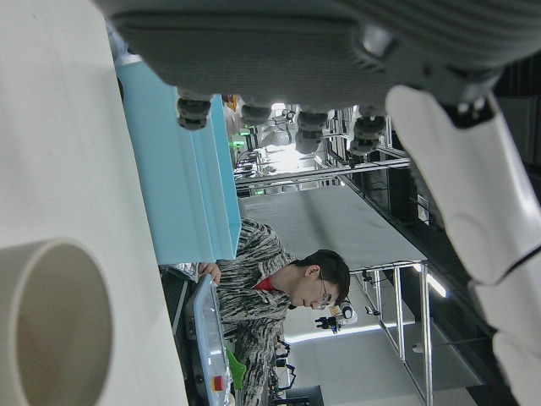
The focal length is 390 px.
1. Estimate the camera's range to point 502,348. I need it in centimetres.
12.9 cm
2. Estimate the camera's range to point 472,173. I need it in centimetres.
9.2 cm
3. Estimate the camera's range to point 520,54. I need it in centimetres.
6.5 cm
